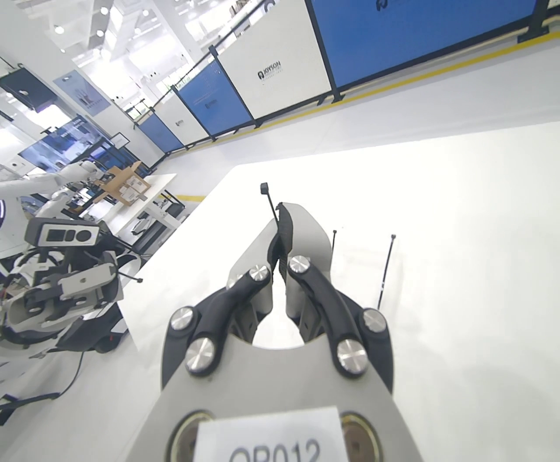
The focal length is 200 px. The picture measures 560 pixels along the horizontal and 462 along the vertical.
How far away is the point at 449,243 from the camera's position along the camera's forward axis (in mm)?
241

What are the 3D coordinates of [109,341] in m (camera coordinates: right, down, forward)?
(-1.304, 0.886, 1.383)

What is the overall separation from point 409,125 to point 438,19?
0.894 meters

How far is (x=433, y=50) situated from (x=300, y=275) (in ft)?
8.043

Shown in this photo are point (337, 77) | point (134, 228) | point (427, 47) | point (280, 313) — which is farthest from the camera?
point (134, 228)

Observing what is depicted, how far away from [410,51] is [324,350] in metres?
2.468

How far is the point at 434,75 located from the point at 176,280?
2332 millimetres

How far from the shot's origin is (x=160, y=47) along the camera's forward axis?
4118mm

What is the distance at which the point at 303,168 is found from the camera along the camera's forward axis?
52.2 centimetres

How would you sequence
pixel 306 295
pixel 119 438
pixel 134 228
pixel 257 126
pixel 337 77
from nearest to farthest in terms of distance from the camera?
pixel 306 295 < pixel 119 438 < pixel 337 77 < pixel 134 228 < pixel 257 126

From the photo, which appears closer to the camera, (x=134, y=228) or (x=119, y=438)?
(x=119, y=438)

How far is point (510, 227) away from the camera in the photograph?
223 millimetres

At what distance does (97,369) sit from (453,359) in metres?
2.187

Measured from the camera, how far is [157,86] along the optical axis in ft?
14.145

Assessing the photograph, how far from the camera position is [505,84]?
1.230m

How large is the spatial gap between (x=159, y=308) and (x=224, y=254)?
0.618 ft

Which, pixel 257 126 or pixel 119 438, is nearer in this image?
pixel 119 438

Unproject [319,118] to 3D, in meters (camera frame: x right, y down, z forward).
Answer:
(0.309, -1.138, 2.230)

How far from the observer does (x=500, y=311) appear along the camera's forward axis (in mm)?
189

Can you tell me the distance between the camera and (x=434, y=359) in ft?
0.625

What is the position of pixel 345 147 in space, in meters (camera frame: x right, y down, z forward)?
(0.453, -0.603, 1.670)

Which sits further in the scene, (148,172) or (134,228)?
(148,172)

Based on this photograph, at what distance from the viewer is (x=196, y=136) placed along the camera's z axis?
391.3 centimetres
